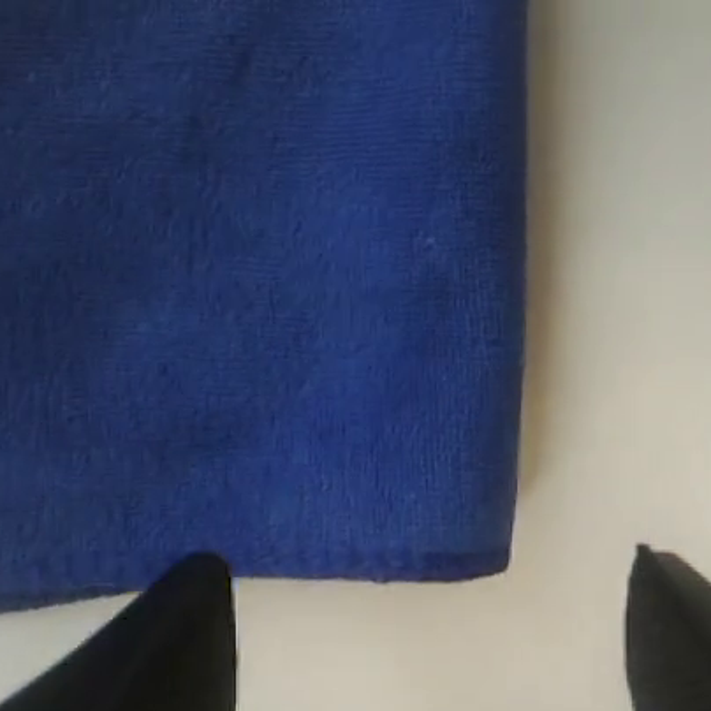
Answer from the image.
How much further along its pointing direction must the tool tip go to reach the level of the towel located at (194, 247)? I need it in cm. 6.4 cm.
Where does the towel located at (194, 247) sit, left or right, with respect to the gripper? Left.
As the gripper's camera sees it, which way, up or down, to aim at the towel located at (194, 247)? Up.
